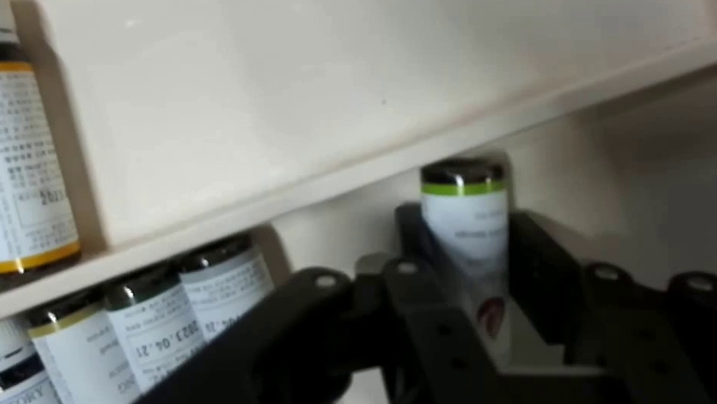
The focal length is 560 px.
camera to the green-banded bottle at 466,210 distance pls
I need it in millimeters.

152 mm from the camera.

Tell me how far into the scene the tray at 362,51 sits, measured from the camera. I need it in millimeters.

165 mm.

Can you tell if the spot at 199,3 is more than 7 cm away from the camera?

Yes

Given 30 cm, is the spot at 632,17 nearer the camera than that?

Yes

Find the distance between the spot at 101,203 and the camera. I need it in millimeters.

I'd estimate 179 mm.

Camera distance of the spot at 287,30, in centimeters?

About 16.5 cm.

